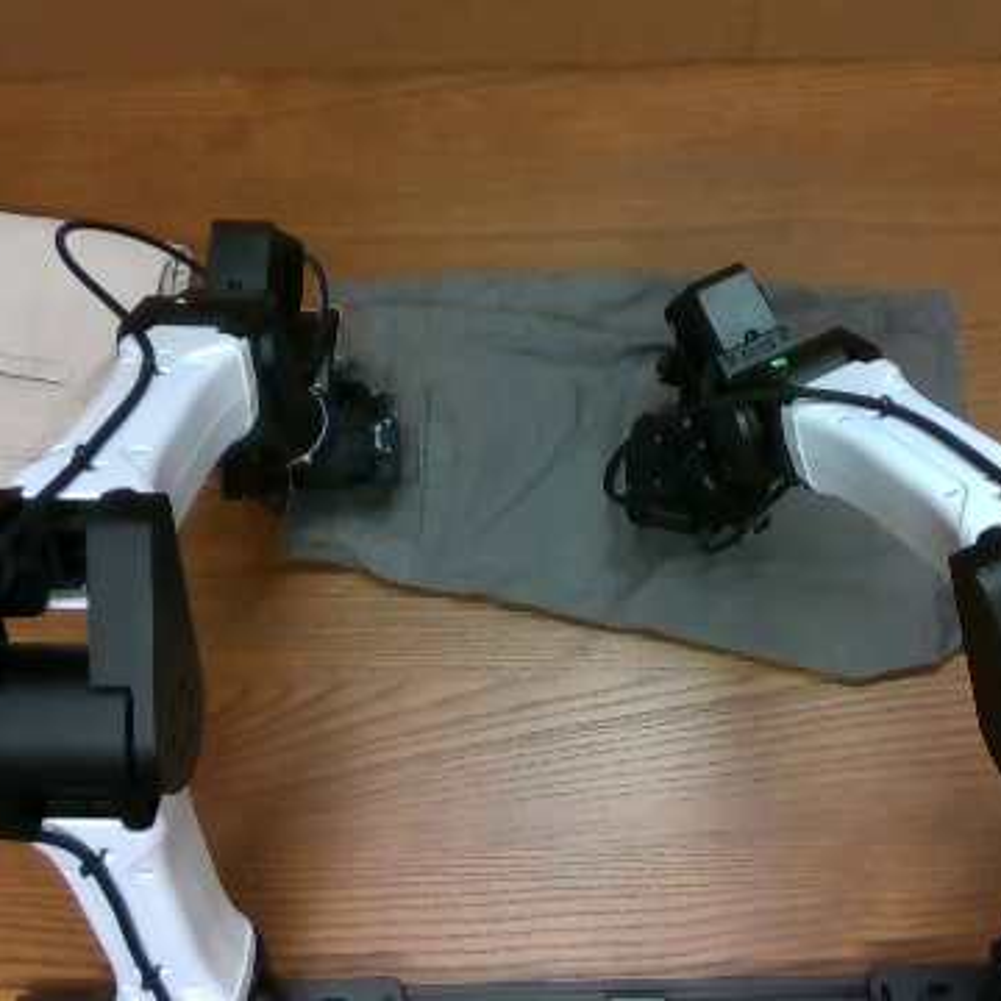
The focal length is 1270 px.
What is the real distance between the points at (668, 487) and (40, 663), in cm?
43.6
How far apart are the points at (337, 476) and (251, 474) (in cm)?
5.9
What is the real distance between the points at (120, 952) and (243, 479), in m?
0.34
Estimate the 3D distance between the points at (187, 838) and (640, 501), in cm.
35.4
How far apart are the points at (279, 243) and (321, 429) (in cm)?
12.2
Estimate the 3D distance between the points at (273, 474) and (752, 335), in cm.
33.2
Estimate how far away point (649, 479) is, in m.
0.83
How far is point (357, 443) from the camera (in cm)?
84.6
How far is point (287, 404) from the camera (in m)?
0.77
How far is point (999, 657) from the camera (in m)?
0.51
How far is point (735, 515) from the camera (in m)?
0.85
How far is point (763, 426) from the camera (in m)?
0.70
